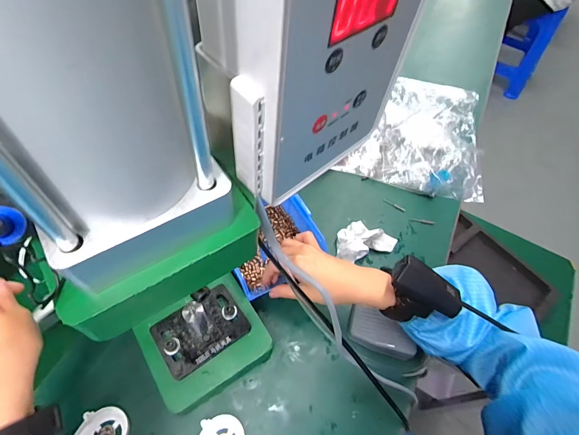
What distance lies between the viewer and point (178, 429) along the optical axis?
1.205ft

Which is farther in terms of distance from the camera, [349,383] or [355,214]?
[355,214]

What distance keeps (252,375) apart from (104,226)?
329 millimetres

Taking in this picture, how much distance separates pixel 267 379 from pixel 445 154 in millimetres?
472

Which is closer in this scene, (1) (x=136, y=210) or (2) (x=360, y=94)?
(1) (x=136, y=210)

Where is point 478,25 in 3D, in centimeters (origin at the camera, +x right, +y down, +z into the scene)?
(53.7, -54.6, 95.5)

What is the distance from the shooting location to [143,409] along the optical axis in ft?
1.219

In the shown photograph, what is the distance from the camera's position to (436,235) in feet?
1.720

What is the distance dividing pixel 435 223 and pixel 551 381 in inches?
10.38

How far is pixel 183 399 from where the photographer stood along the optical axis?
0.350 m

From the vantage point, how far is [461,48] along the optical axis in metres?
1.000

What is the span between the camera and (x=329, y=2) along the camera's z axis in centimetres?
10.6

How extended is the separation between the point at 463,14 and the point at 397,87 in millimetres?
540

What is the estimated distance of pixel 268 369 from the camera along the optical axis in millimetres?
402

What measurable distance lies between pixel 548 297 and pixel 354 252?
56.0 centimetres

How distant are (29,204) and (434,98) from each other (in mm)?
729

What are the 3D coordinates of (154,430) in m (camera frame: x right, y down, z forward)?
(-0.146, 0.231, 0.364)

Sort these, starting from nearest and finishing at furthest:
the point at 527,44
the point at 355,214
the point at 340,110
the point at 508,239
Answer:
the point at 340,110 → the point at 355,214 → the point at 508,239 → the point at 527,44

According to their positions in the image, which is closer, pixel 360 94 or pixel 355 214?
pixel 360 94

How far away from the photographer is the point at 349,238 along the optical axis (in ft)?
1.605

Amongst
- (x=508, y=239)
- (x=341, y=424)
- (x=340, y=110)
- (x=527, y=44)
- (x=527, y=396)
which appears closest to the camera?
(x=340, y=110)

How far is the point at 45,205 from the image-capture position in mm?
107

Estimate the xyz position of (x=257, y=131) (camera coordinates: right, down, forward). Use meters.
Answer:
(-0.013, -0.034, 0.133)
